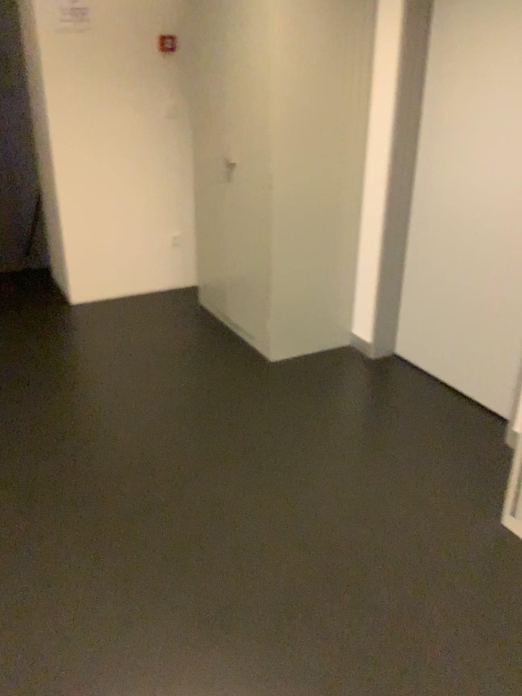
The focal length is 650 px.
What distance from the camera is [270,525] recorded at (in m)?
2.21

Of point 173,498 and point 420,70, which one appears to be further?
point 420,70

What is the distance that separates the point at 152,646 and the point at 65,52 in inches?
124

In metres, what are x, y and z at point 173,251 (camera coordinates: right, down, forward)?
(-0.58, -0.65, 4.35)

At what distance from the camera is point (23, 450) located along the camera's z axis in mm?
2592

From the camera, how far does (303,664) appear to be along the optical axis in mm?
1705

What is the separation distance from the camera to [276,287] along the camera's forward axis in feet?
10.6

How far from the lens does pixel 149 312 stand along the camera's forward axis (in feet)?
13.2

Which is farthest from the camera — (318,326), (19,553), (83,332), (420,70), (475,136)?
(83,332)

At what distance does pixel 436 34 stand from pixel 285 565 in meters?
2.29

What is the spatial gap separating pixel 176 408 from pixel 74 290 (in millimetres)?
1547

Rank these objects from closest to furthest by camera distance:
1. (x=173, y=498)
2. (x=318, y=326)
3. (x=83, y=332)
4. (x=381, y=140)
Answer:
(x=173, y=498), (x=381, y=140), (x=318, y=326), (x=83, y=332)

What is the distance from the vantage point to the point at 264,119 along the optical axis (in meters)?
2.97

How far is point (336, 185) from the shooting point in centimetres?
315

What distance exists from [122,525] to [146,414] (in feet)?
2.46

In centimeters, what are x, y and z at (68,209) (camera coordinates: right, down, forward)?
(-116, -83, 388)

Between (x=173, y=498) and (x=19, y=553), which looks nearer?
(x=19, y=553)

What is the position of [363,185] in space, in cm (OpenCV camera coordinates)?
(51, -81, 325)

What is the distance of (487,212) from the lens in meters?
2.76

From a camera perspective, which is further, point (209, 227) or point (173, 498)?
point (209, 227)

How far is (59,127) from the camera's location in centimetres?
370

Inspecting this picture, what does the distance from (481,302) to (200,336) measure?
156 centimetres

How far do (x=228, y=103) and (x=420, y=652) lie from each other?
8.94 feet
